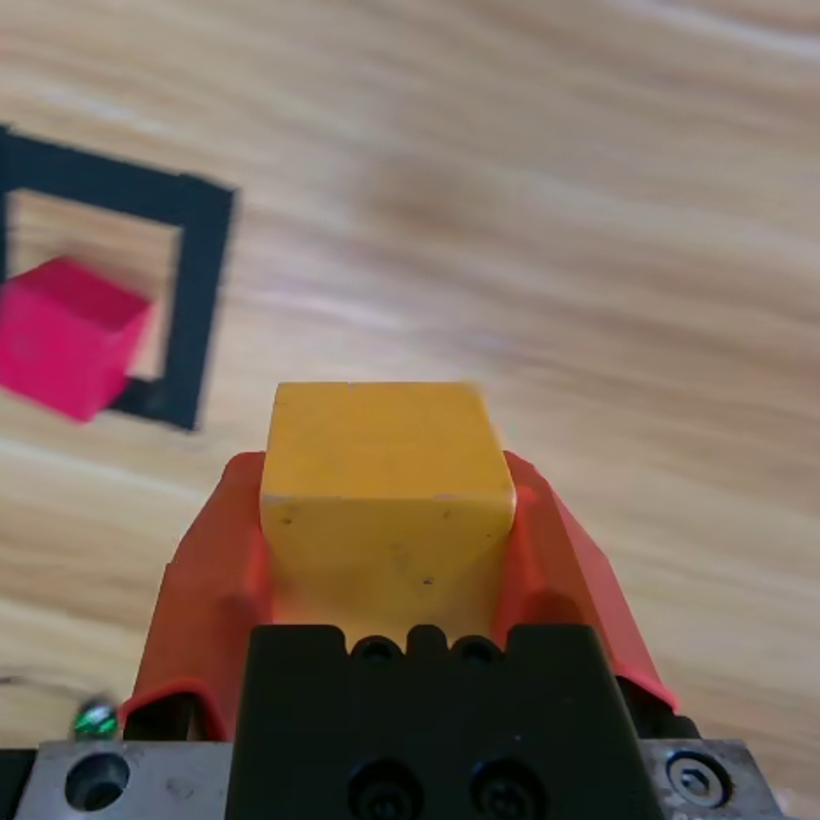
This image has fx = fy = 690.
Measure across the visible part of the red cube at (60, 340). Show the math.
Actual span ~ 5.2 cm
Endpoints: (35, 400), (90, 272)
Apparent span = sqrt((90 - 35)**2 + (400 - 272)**2) = 139 px
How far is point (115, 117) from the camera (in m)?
0.238
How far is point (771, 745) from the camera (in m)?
0.347
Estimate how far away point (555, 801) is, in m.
0.063
